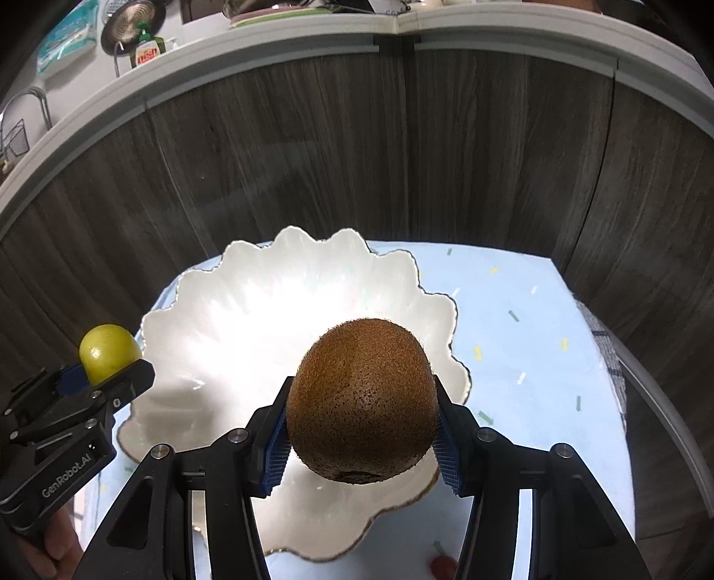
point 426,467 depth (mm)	123
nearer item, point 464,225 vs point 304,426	point 304,426
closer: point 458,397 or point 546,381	point 458,397
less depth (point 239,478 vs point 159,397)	point 239,478
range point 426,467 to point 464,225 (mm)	449
